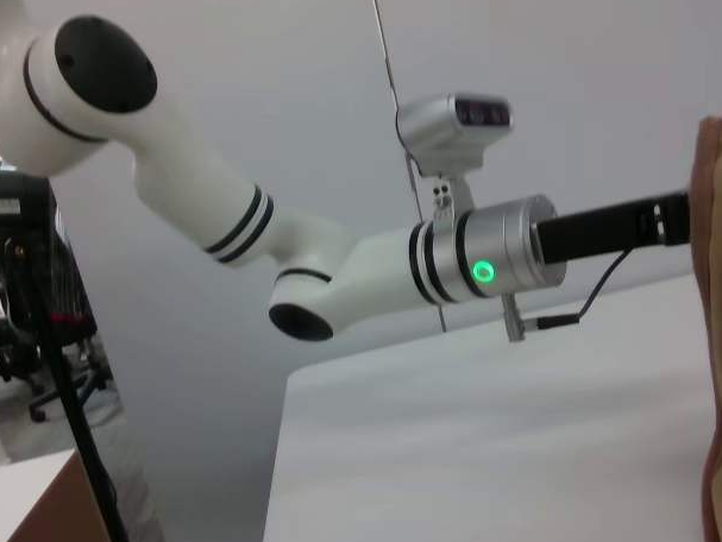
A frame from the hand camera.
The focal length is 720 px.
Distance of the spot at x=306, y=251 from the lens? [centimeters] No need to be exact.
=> I'd say 56 centimeters.
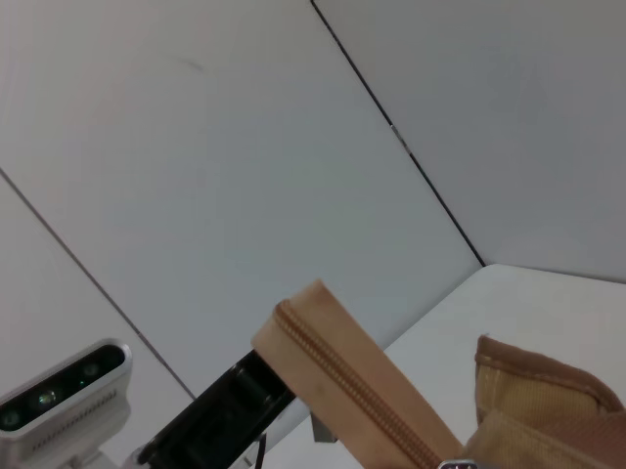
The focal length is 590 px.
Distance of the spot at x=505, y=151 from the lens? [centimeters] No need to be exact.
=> I'd say 61 centimeters.
